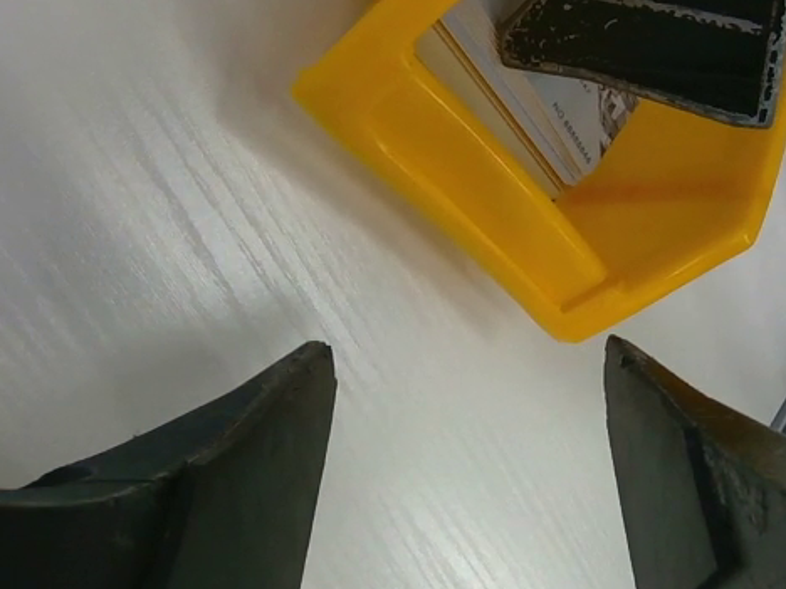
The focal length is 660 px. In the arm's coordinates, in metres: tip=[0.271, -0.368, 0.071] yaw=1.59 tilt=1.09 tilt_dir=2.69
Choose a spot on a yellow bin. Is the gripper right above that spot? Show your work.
Yellow bin: pixel (675, 200)
Spot straight below the gripper: (343, 345)
Error right in the image ≈ 0.089 m
Error up in the image ≈ 0.044 m
Image right, in the arm's axes = (cos(yaw), sin(yaw)) = (cos(1.59), sin(1.59)) = (-0.019, 1.000)
Image up, in the arm's axes = (-sin(yaw), cos(yaw)) = (-1.000, -0.019)
Move = error right × image right + error up × image up = 0.089 × (-0.019, 1.000) + 0.044 × (-1.000, -0.019) = (-0.046, 0.088) m
Target = tip + move = (0.271, -0.368) + (-0.046, 0.088) = (0.225, -0.280) m
Length of the move = √((-0.046)² + 0.088²) = 0.099 m
Lined up (within 0.02 m)? 0.099 ≥ 0.02, so no
